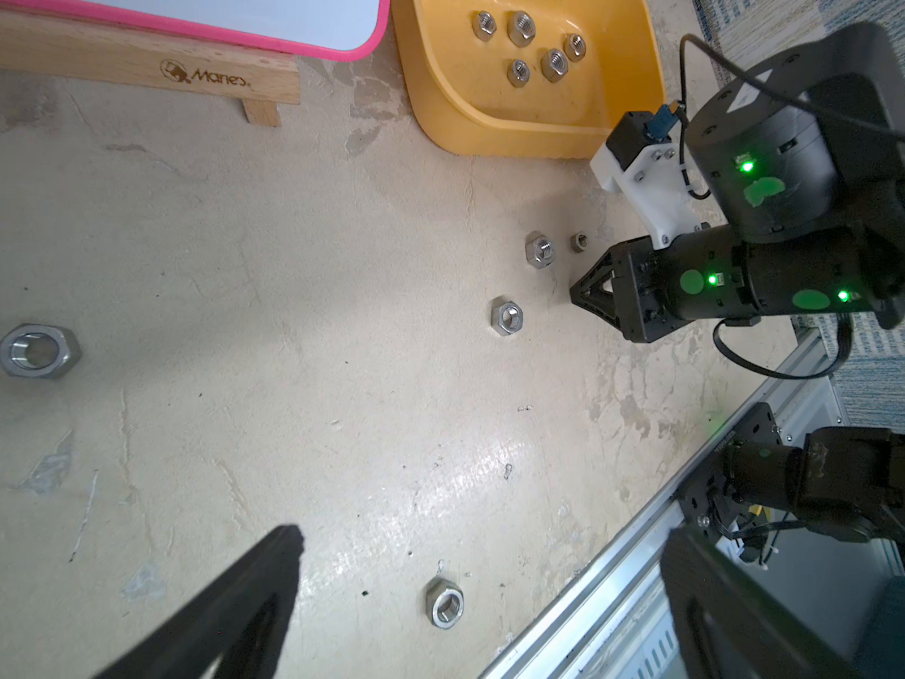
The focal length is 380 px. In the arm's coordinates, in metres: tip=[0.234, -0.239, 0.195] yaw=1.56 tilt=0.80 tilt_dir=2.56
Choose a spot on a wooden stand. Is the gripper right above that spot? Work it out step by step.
Wooden stand: at (270, 76)
Spot straight below the gripper: (354, 457)
Error right in the image ≈ -0.064 m
Error up in the image ≈ 0.189 m
Image right, in the arm's axes = (cos(yaw), sin(yaw)) = (cos(1.56), sin(1.56)) = (0.011, 1.000)
Image up, in the arm's axes = (-sin(yaw), cos(yaw)) = (-1.000, 0.011)
Move = error right · image right + error up · image up = -0.064 · (0.011, 1.000) + 0.189 · (-1.000, 0.011) = (-0.190, -0.062) m
Target = tip + move = (0.234, -0.239) + (-0.190, -0.062) = (0.044, -0.301) m
Length of the move = √((-0.190)² + (-0.062)²) = 0.200 m
Lined up (within 0.02 m)? 0.200 ≥ 0.02, so no
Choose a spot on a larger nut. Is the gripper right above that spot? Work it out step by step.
Larger nut: at (537, 248)
Spot straight below the gripper: (354, 457)
Error right in the image ≈ 0.144 m
Error up in the image ≈ 0.159 m
Image right, in the arm's axes = (cos(yaw), sin(yaw)) = (cos(1.56), sin(1.56)) = (0.011, 1.000)
Image up, in the arm's axes = (-sin(yaw), cos(yaw)) = (-1.000, 0.011)
Move = error right · image right + error up · image up = 0.144 · (0.011, 1.000) + 0.159 · (-1.000, 0.011) = (-0.157, 0.146) m
Target = tip + move = (0.234, -0.239) + (-0.157, 0.146) = (0.077, -0.093) m
Length of the move = √((-0.157)² + 0.146²) = 0.214 m
Lined up (within 0.02 m)? 0.214 ≥ 0.02, so no
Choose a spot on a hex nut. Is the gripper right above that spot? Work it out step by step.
Hex nut: at (552, 64)
Spot straight below the gripper: (354, 457)
Error right in the image ≈ 0.155 m
Error up in the image ≈ 0.325 m
Image right, in the arm's axes = (cos(yaw), sin(yaw)) = (cos(1.56), sin(1.56)) = (0.011, 1.000)
Image up, in the arm's axes = (-sin(yaw), cos(yaw)) = (-1.000, 0.011)
Move = error right · image right + error up · image up = 0.155 · (0.011, 1.000) + 0.325 · (-1.000, 0.011) = (-0.323, 0.159) m
Target = tip + move = (0.234, -0.239) + (-0.323, 0.159) = (-0.089, -0.080) m
Length of the move = √((-0.323)² + 0.159²) = 0.360 m
Lined up (within 0.02 m)? 0.360 ≥ 0.02, so no
